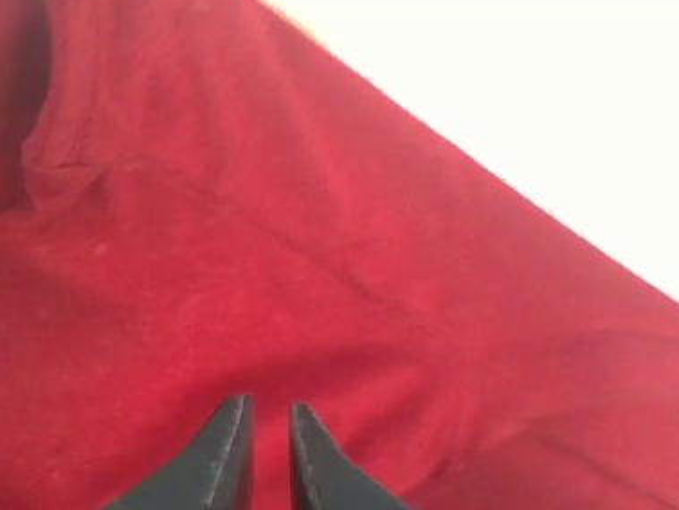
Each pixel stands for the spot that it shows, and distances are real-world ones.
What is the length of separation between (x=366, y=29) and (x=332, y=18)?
0.012m

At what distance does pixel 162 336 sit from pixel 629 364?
0.735ft

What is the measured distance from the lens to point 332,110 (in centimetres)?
21.4

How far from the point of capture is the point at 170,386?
203 mm

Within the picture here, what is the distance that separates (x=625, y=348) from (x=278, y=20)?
0.219 metres

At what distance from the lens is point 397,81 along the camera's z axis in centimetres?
23.1

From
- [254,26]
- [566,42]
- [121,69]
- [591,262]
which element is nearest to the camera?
[121,69]

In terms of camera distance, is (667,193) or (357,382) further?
(667,193)

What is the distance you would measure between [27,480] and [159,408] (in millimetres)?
42

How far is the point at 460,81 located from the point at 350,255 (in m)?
0.069

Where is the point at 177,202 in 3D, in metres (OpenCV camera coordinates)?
(-0.045, -0.014, 0.194)

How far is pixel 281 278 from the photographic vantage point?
21.8 centimetres

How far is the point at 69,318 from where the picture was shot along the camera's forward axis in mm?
184

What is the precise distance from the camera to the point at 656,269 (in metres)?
0.325

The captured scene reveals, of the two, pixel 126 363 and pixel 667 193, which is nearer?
pixel 126 363

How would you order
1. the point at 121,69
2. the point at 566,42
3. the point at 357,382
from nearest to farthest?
the point at 121,69, the point at 357,382, the point at 566,42

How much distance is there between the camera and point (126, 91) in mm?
165

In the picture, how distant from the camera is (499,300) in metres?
0.271

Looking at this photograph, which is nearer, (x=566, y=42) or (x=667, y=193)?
(x=566, y=42)

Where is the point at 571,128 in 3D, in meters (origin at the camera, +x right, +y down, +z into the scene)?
(0.086, -0.046, 0.277)

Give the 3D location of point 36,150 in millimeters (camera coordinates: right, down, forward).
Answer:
(-67, -23, 153)

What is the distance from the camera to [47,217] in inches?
6.83

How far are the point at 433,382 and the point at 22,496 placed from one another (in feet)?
0.462
